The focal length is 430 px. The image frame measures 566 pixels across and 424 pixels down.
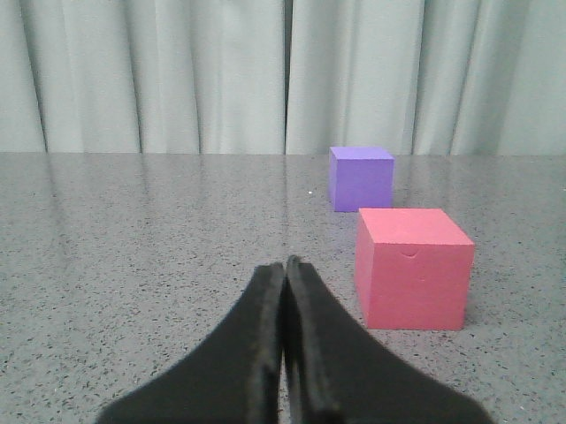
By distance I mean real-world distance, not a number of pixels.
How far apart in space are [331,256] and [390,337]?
110mm

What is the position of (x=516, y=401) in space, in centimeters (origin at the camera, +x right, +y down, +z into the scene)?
(11.7, 10.5, 21.9)

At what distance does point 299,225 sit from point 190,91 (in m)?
0.364

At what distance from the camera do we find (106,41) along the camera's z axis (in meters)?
0.657

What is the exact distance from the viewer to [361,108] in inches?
27.54

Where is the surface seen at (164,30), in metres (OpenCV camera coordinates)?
(-0.179, -0.242, 0.653)

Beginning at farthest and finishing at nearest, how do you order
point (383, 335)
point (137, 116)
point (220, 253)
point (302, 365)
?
point (137, 116), point (220, 253), point (383, 335), point (302, 365)

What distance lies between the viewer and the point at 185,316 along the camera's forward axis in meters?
0.286

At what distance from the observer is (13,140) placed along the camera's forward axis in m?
0.707

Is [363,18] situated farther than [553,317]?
Yes

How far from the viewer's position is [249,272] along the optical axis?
344 millimetres

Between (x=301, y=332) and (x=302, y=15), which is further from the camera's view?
(x=302, y=15)

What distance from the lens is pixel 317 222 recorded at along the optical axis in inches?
17.41

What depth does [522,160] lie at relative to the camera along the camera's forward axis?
27.11 inches

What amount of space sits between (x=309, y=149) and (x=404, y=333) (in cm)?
48.1

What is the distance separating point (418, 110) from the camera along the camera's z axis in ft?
2.337

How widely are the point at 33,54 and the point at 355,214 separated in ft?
1.834

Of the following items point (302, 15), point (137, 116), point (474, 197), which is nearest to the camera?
point (474, 197)

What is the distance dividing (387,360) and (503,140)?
0.758m

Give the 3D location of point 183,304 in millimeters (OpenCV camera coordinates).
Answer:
(-69, 77, 299)

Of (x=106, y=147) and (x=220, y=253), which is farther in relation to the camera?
(x=106, y=147)

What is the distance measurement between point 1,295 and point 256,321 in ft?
0.985

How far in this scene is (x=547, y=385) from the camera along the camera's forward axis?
22.9cm
